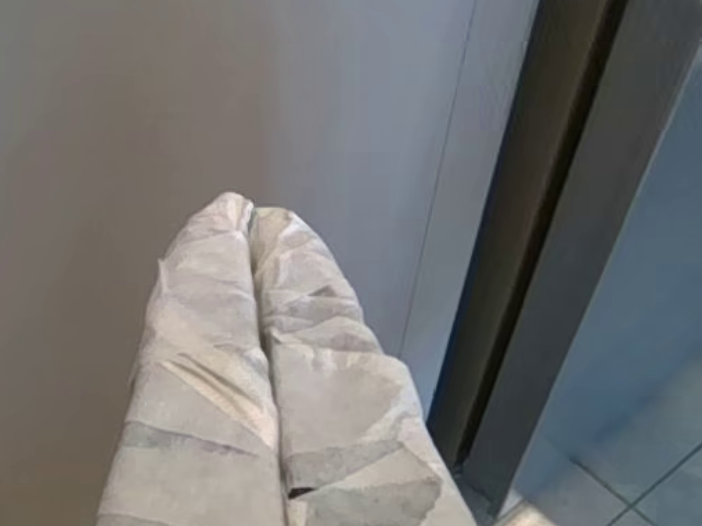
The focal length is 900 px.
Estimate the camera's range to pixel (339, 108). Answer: 49.2 cm.
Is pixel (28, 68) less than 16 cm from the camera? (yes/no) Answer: No.
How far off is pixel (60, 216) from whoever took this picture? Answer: 38.0 cm.
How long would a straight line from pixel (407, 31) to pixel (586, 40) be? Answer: 16.7 cm.
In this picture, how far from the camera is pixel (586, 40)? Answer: 61.6 cm.
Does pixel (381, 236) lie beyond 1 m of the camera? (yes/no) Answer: No.
